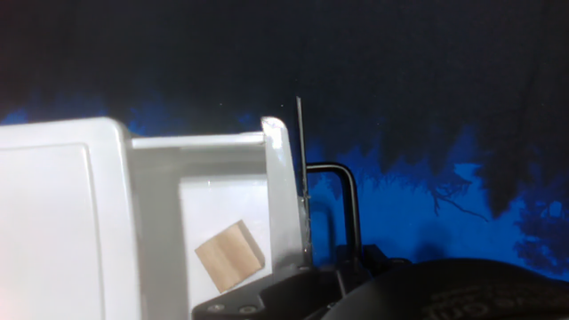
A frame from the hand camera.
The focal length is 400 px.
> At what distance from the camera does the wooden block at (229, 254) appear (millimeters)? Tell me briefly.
The depth is 236 millimeters.
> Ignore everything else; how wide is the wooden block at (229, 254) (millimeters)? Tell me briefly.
The wooden block at (229, 254): about 33 millimeters.
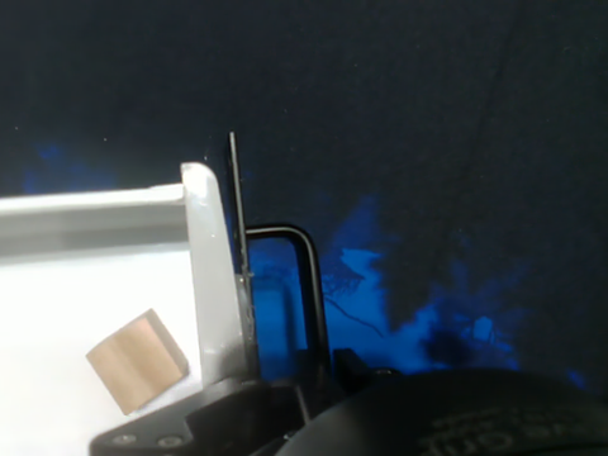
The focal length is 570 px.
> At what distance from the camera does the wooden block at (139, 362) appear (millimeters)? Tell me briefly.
The depth is 237 millimeters.
